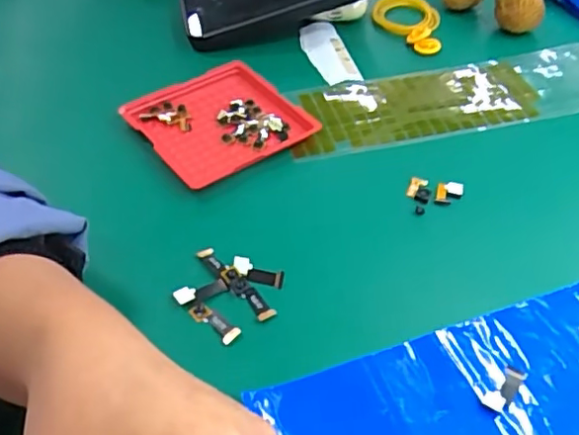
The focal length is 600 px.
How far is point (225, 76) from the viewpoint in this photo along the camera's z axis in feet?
1.435

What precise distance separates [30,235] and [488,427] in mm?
215

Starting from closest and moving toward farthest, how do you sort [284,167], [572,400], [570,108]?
[572,400] < [284,167] < [570,108]

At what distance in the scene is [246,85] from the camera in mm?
432

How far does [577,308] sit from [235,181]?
20.3 cm

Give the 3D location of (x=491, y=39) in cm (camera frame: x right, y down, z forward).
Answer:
(16.8, -14.9, 49.6)

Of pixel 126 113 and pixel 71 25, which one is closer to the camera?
pixel 126 113

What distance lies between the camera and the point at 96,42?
486mm

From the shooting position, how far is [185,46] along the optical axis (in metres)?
0.471

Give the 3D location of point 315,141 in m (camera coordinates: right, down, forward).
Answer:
(0.017, -0.050, 0.391)

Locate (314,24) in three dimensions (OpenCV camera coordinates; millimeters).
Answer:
(20, -154, 474)

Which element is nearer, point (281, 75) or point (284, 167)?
point (284, 167)

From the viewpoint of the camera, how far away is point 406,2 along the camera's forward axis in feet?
1.644

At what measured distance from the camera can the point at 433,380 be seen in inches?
10.97

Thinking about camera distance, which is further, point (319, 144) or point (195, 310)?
point (319, 144)

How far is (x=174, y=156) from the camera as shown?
378 millimetres

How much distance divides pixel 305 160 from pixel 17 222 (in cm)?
18.6

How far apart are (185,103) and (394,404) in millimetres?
254

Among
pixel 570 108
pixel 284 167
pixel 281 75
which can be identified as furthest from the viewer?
pixel 281 75

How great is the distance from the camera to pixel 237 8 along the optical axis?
0.453 metres

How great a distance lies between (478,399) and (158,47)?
355mm

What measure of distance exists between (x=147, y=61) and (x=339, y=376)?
12.01 inches

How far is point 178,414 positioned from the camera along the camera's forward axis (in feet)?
0.533
